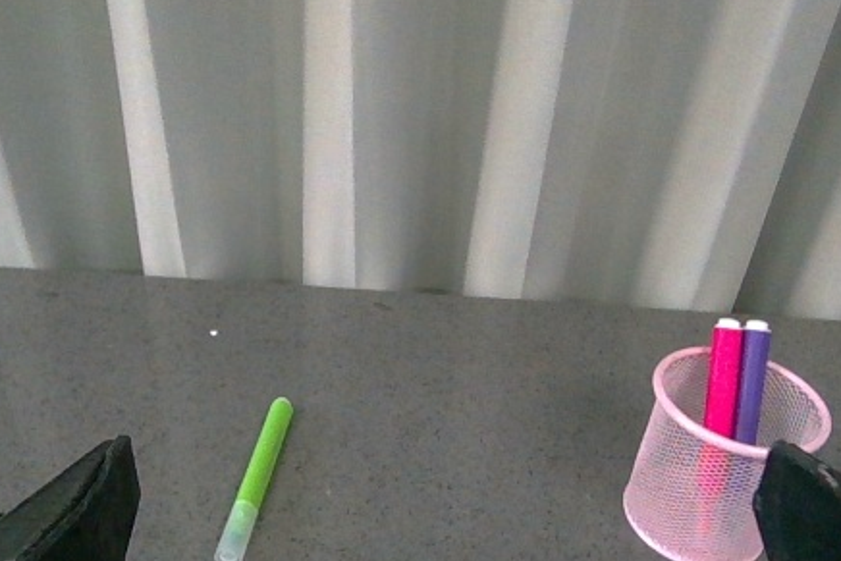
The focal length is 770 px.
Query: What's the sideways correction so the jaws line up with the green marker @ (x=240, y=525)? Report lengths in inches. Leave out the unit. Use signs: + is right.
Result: -3.3
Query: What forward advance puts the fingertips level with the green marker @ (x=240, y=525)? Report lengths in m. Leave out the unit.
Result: 0.243
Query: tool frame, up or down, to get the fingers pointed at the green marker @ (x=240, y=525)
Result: down
